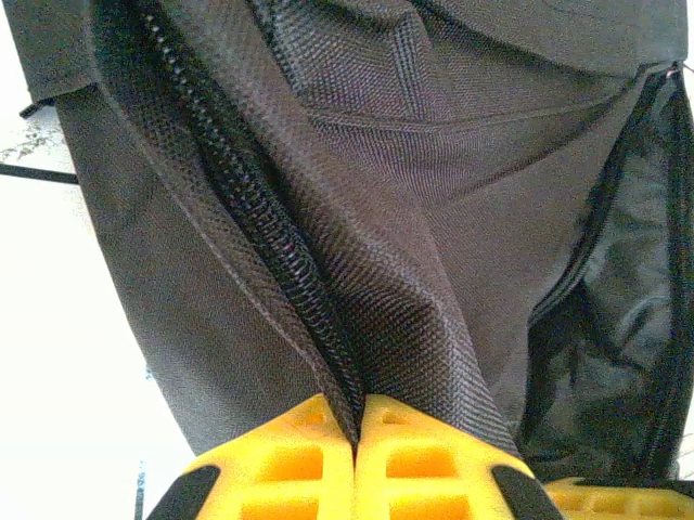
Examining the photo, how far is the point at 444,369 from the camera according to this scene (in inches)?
3.60

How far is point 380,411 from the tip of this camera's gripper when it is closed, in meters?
0.013

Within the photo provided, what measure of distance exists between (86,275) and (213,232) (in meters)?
0.114

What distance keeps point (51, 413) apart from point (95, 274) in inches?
2.20

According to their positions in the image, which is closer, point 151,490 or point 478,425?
point 478,425

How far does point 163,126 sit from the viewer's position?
0.080 m

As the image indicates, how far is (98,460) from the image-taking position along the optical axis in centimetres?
17.4

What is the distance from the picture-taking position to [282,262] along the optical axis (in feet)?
0.283

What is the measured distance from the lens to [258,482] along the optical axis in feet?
0.205

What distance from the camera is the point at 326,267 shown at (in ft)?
0.302

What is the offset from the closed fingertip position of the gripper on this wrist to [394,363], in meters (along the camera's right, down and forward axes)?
(0.009, -0.012, 0.001)

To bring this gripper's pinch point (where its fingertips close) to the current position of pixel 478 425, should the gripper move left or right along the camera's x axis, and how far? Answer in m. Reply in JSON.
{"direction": "right", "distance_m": 0.028}

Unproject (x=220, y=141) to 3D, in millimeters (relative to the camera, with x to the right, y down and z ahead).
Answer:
(-24, -23, 82)

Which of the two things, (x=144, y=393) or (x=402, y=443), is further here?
(x=144, y=393)

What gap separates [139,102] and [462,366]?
8.2 cm

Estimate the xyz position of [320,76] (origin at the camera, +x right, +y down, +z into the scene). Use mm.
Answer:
(-8, -59, 134)

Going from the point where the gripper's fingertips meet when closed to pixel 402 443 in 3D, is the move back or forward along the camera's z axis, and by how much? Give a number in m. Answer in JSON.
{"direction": "back", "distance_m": 0.022}

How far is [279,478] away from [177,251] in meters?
0.103

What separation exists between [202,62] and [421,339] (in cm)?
7.0

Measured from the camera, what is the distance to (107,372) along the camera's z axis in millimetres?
173

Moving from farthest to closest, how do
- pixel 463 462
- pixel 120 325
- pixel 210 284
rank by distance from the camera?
pixel 120 325, pixel 210 284, pixel 463 462

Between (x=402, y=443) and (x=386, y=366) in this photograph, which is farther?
(x=386, y=366)

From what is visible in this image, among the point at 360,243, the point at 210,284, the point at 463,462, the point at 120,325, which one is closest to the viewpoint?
the point at 463,462

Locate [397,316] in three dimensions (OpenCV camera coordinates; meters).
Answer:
(0.011, 0.012, 0.093)

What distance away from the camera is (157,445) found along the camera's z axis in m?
0.186

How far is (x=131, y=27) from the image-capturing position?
0.076 m

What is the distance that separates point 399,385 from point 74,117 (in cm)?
14.7
